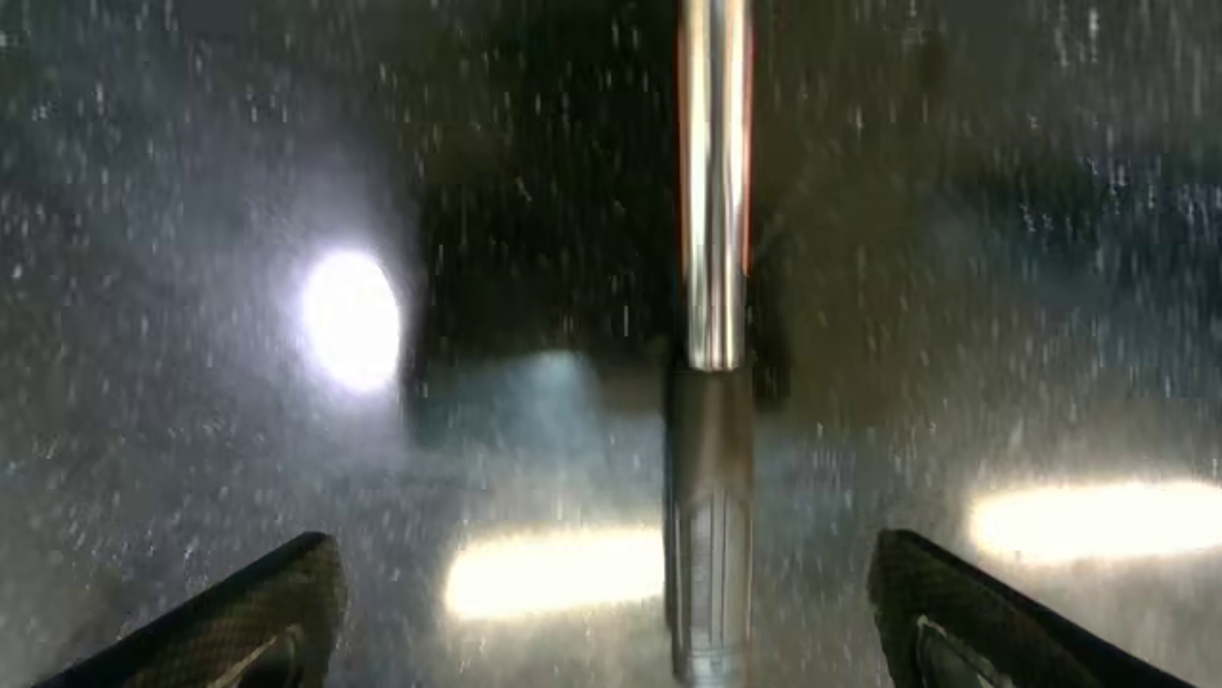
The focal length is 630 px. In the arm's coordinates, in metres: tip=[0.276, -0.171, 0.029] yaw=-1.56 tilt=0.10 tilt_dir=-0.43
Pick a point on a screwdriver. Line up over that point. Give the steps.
Screwdriver: at (711, 211)
Going straight down, the gripper lands at: (606, 454)
Error right in the image ≈ 0.017 m
Error up in the image ≈ 0.048 m
Image right, in the arm's axes = (cos(yaw), sin(yaw)) = (cos(-1.56), sin(-1.56)) = (0.011, -1.000)
Image up, in the arm's axes = (-sin(yaw), cos(yaw)) = (1.000, 0.011)
Move = error right × image right + error up × image up = 0.017 × (0.011, -1.000) + 0.048 × (1.000, 0.011) = (0.048, -0.016) m
Target = tip + move = (0.276, -0.171) + (0.048, -0.016) = (0.324, -0.187) m
Length of the move = √(0.048² + (-0.016)²) = 0.051 m
Lined up before the move (within 0.02 m)? 0.051 ≥ 0.02, so no
